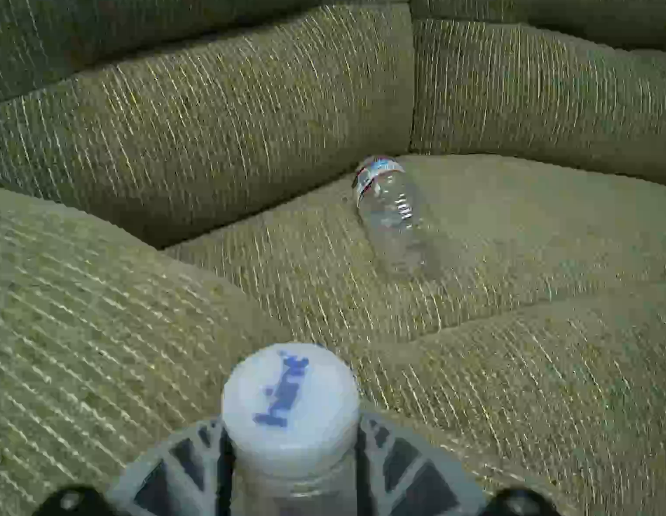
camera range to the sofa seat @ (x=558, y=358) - 0.351 m
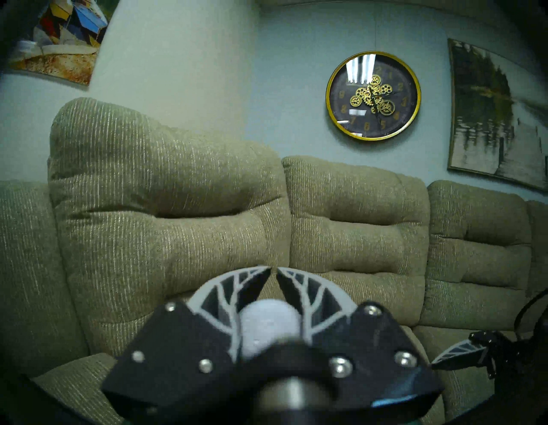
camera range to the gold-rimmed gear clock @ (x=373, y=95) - 1.245 m
